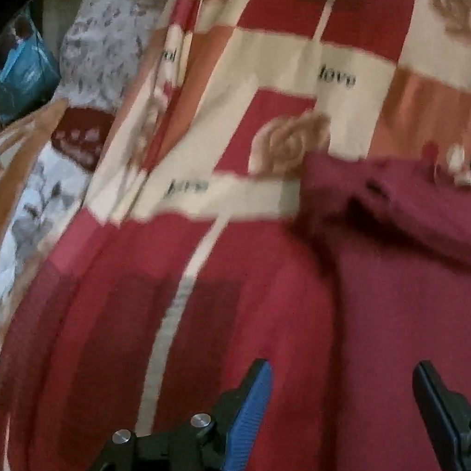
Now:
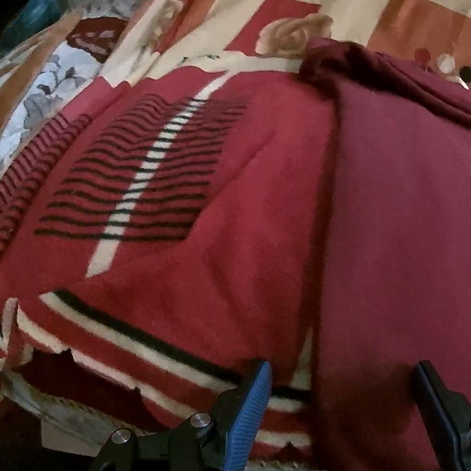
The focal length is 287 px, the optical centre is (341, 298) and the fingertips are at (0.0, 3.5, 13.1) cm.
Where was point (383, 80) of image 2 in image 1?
[389, 233]
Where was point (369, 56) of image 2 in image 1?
[372, 206]
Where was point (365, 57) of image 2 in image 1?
[367, 208]
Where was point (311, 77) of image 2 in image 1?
[309, 233]
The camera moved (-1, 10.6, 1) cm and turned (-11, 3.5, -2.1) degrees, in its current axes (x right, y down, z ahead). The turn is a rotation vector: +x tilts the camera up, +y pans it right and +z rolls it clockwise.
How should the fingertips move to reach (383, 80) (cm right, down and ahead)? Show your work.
Match in image 1: (389, 233)
Lens distortion: too large to triangulate
Estimated depth ≈ 20.4 cm
Right of the camera ≈ 3.9 cm
Down from the camera ≈ -19.9 cm
From the fingertips = (right, down, depth) - fingertips = (3.9, -19.9, 20.4) - (0.0, 3.5, 13.1) = (3.9, -23.4, 7.3) cm
Between the fingers? no
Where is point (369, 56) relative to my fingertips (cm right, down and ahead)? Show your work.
Match in image 1: (372, 206)
Lens distortion: too large to triangulate
Estimated depth ≈ 18.5 cm
Right of the camera ≈ 2.5 cm
Down from the camera ≈ -21.4 cm
From the fingertips = (right, down, depth) - fingertips = (2.5, -21.4, 18.5) - (0.0, 3.5, 13.1) = (2.5, -24.9, 5.4) cm
Between the fingers? no
